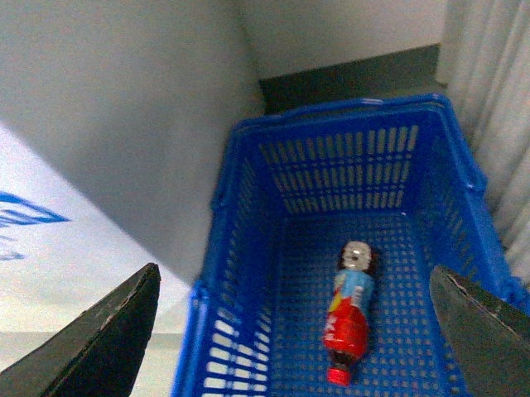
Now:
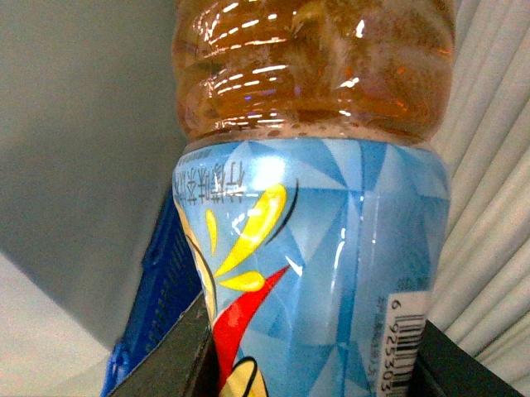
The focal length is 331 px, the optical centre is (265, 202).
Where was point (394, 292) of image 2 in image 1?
moved
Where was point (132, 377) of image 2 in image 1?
on the gripper
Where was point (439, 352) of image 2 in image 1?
on the gripper
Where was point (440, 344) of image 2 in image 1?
on the gripper
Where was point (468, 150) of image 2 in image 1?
out of view
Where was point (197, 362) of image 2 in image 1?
on the gripper
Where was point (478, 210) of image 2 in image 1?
out of view
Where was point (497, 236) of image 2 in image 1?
out of view
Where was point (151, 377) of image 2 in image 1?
on the gripper
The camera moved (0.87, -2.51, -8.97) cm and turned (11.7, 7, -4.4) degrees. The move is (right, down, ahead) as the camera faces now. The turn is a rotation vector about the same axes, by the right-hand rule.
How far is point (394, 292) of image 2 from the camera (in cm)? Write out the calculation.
In image 1: it moved, so can't triangulate
Depth ≈ 6.2 cm
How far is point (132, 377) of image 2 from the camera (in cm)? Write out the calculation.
In image 1: it moves with the camera, so can't triangulate
Depth ≈ 6.0 cm
